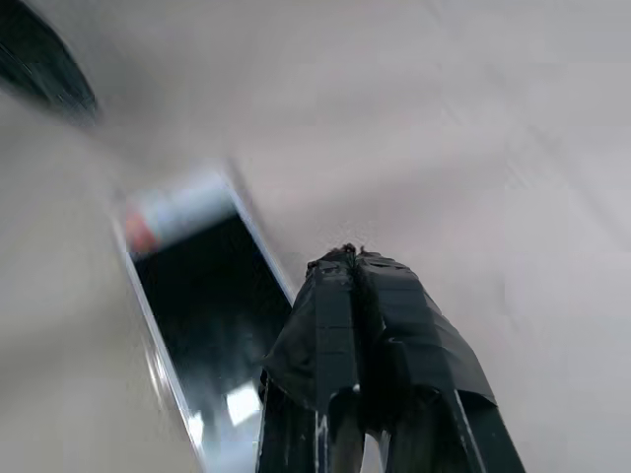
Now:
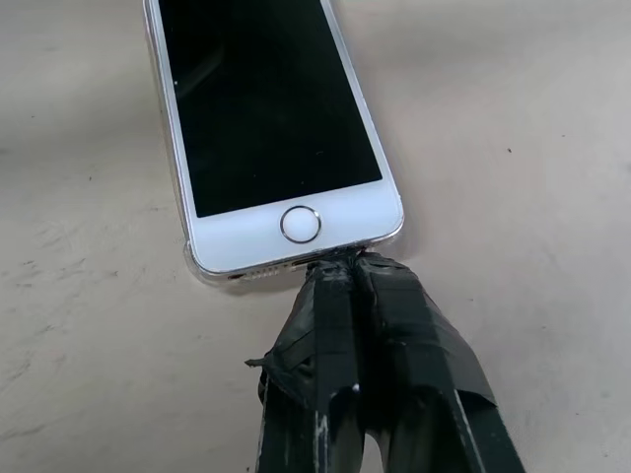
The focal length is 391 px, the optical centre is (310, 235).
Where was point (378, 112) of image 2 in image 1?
hidden
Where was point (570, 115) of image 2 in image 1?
[450, 282]
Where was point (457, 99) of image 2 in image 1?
hidden
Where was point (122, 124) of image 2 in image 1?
[121, 338]
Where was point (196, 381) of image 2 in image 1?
out of view
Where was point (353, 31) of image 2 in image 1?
[284, 240]
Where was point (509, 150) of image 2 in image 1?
hidden
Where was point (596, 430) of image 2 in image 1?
out of view
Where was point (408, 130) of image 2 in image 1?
hidden
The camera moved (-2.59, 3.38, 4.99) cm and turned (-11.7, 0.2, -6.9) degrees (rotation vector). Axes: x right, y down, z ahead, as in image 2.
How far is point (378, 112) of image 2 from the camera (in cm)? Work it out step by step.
Match in image 1: hidden, so can't triangulate
Depth by eye ≈ 12.4 cm
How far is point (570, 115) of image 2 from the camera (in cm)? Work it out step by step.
Match in image 1: (450, 282)
Lens distortion: small
Corrected for the turn = (450, 282) rotated by (11.7, -0.2, 6.9) degrees = (446, 218)
Disparity in x = 446 − 570 = -124 px
Pixels from centre = 446 − 310 = 136 px
Depth = (focal length × move right − pixels from centre × move ahead) ÷ disparity = (391 × (-2.59) − 136 × 4.99) ÷ (-124) = (-1012.69 − 678.64) ÷ (-124) = -1691.33 ÷ (-124) = 13.6 cm
